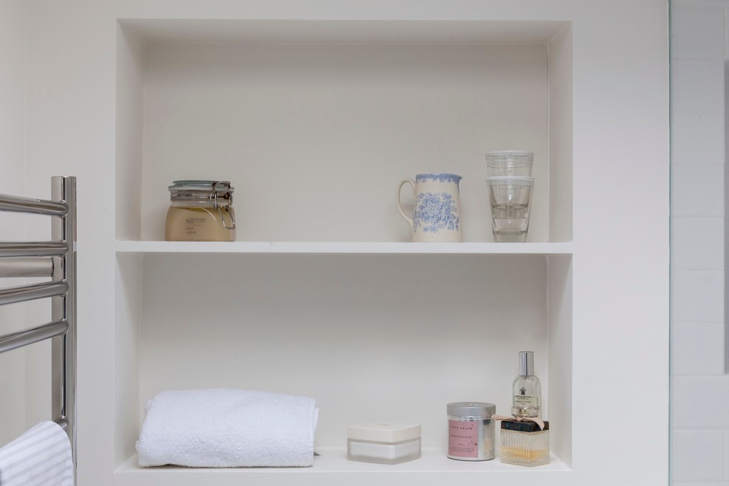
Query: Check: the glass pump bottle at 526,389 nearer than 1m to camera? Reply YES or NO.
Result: NO
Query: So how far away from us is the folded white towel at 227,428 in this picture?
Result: 1.6m
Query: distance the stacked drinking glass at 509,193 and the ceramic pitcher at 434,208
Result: 0.1m
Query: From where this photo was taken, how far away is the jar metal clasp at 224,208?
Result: 1.7m
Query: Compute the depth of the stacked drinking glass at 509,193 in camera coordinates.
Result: 1.7m
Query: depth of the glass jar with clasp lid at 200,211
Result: 1.7m
